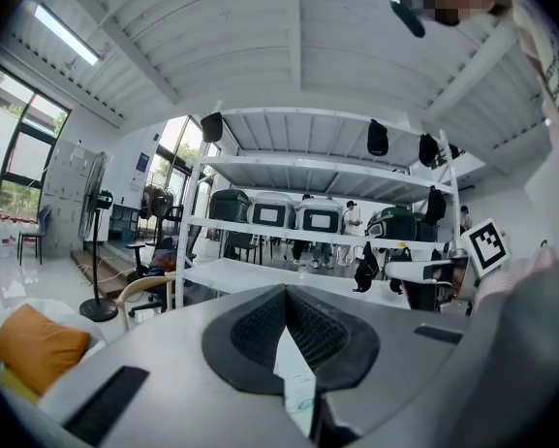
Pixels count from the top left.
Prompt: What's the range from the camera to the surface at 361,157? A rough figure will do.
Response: About 131 centimeters.

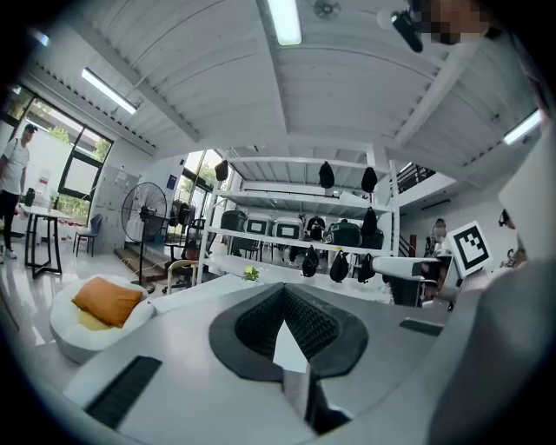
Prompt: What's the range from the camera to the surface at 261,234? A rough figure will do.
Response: About 138 centimeters.

